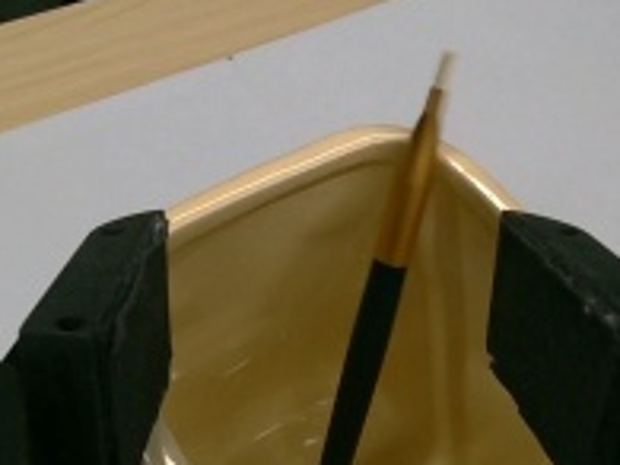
Q1. Find the distance between the paintbrush @ (364, 364) and the camera. Measure in millimeters.
A1. 141 mm

Q2. From the camera's point of view, is pixel (523, 132) or pixel (275, 377) farther away?
A2. pixel (523, 132)

Q3. How far back from the lens is pixel (481, 23)? Measure in millimeters.
A3. 353 mm

Q4. Determine whether pixel (421, 262) or pixel (519, 68) is closer to the camera.
A4. pixel (421, 262)

Q5. Is pixel (554, 119) in excess of 130 mm from the lens?
A5. yes

